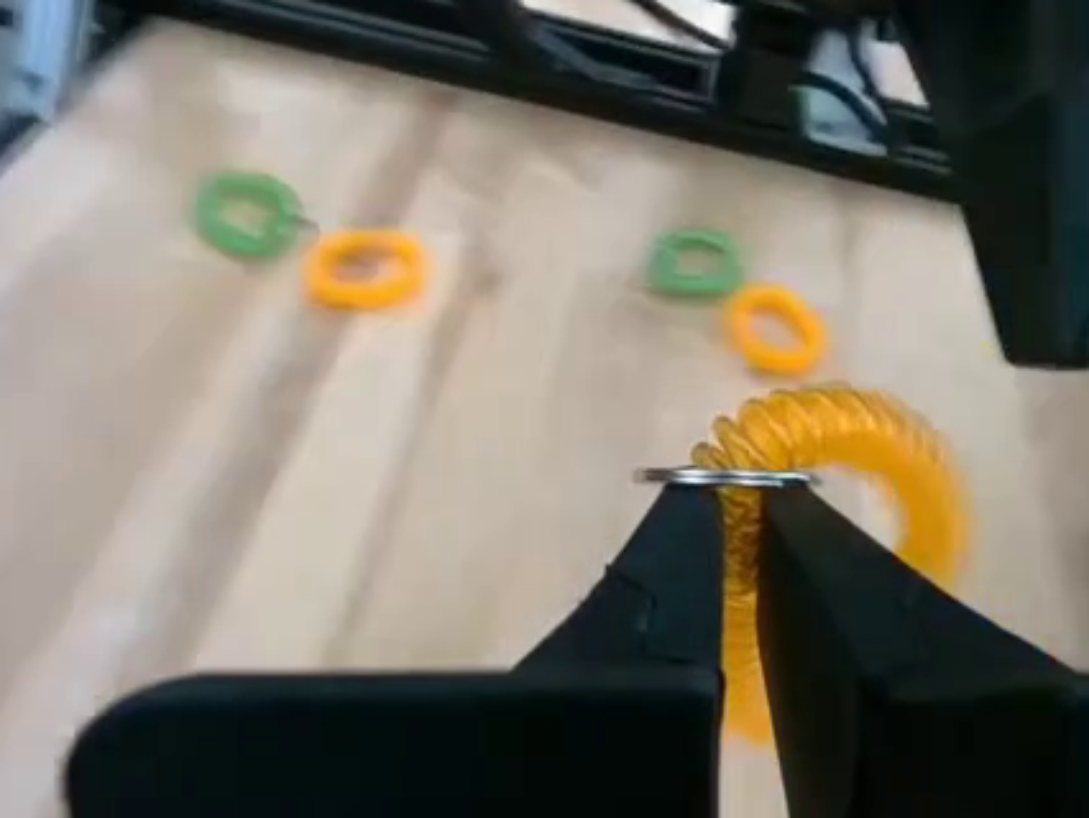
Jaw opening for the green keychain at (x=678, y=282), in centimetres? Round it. 5 cm
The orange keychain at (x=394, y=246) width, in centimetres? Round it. Close to 5 cm.
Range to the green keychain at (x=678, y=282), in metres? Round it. Approximately 0.42 m.
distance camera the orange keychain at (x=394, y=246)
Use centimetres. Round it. Depth: 40 cm.
